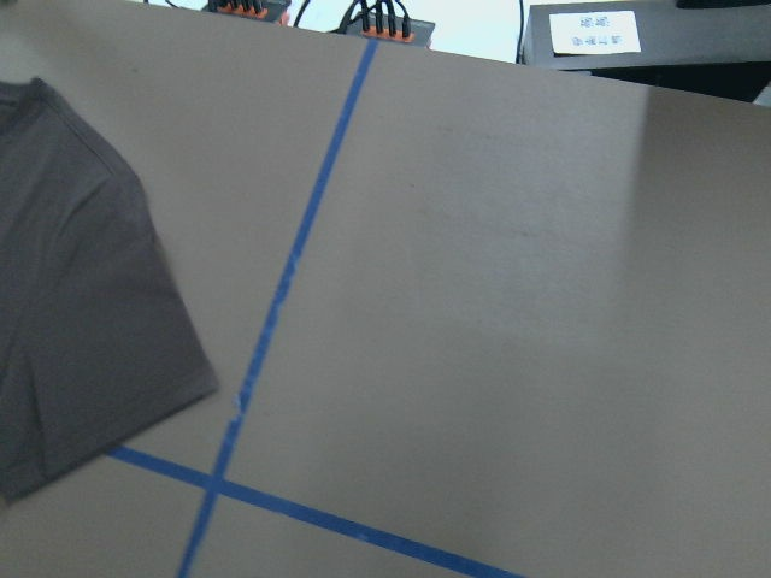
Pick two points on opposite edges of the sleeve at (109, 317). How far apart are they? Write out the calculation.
Real size ≈ 13.0 cm
Edges: (25, 350), (177, 291)
Apparent size = √((177 - 25)² + (350 - 291)²) = 163 px
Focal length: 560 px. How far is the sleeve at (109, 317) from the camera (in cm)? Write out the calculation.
Depth = focal length × real size / apparent size = 560 × 13.0 / 163 = 44.7 cm
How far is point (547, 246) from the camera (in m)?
0.436
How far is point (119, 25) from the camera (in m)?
0.552
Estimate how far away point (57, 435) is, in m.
0.421
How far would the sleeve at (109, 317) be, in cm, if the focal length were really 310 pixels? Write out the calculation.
Depth = focal length × real size / apparent size = 310 × 13.0 / 163 = 24.7 cm
